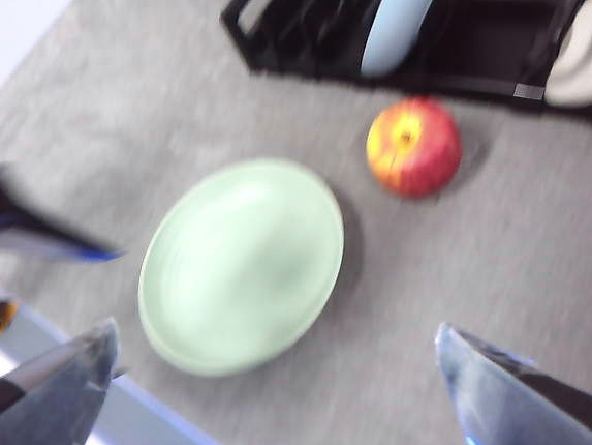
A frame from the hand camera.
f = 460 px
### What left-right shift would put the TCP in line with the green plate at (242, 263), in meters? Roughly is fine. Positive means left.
0.04

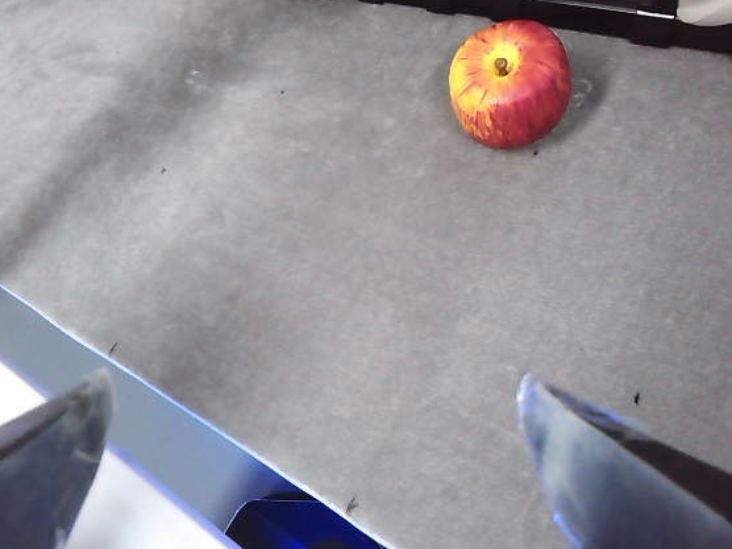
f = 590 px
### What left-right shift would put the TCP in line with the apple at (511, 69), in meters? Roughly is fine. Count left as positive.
-0.11

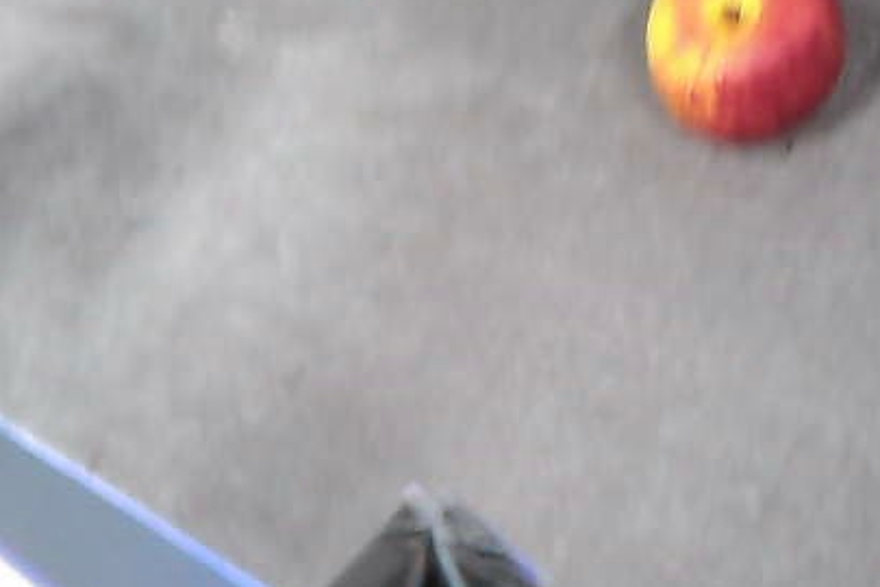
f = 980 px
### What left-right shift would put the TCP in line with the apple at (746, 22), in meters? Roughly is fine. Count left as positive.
-0.11

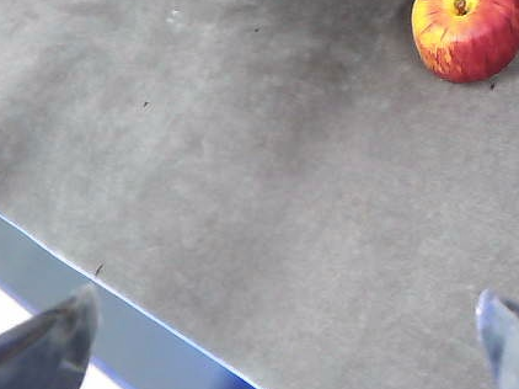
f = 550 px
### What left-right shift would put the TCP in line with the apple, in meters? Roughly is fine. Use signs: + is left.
-0.11

